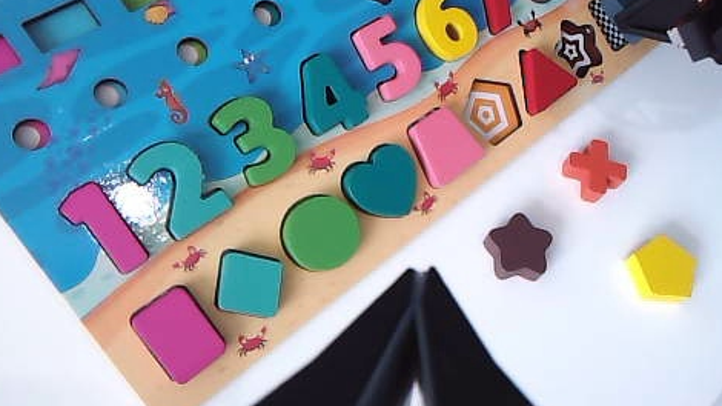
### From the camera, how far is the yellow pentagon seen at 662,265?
369 millimetres.

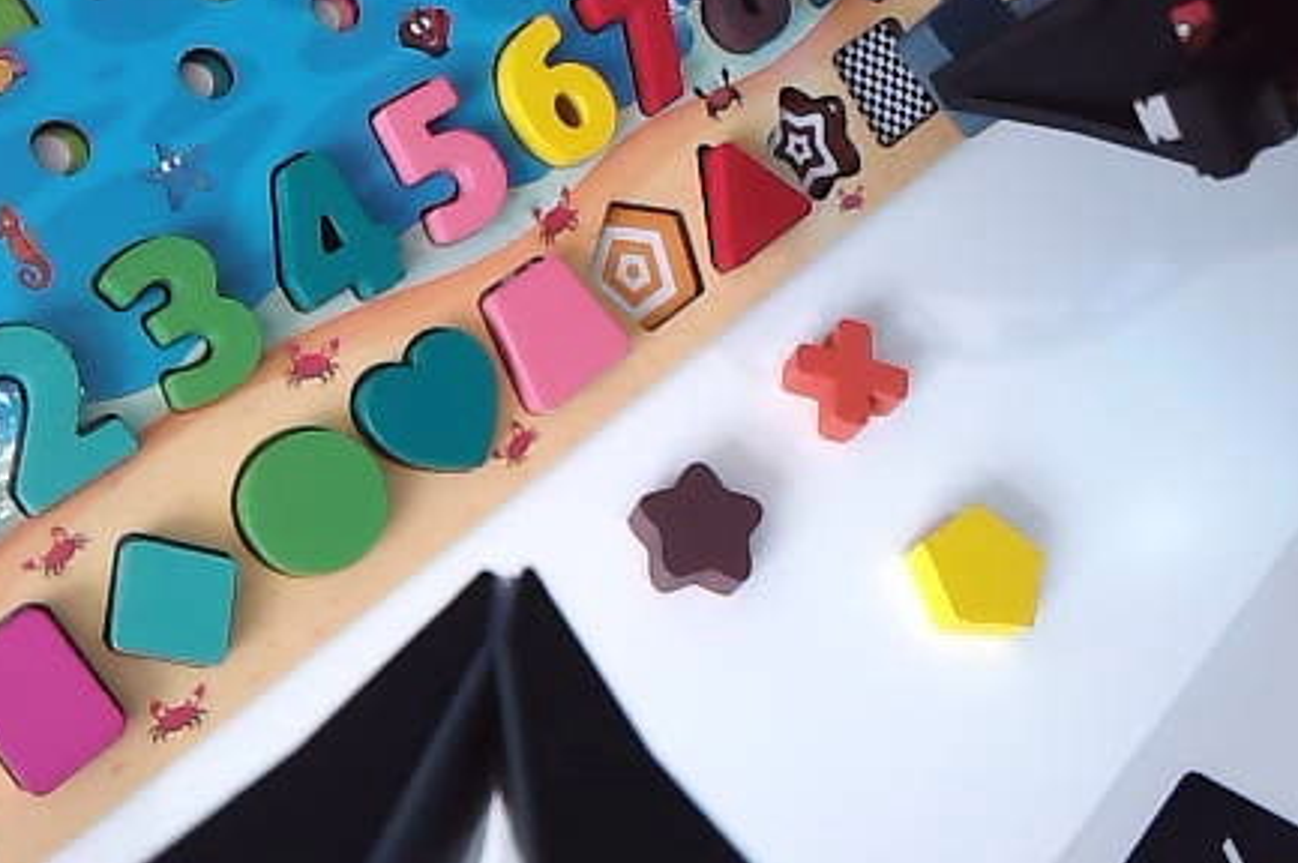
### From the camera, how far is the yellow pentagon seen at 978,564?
369 millimetres.

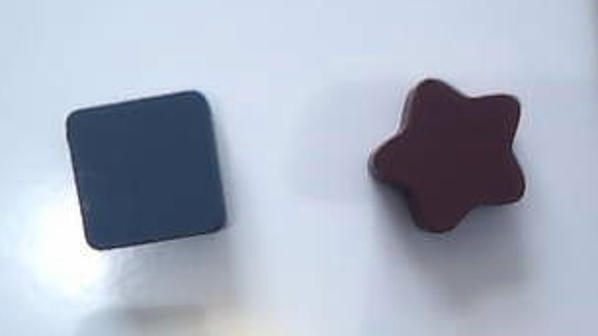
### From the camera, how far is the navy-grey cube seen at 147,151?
195 millimetres.

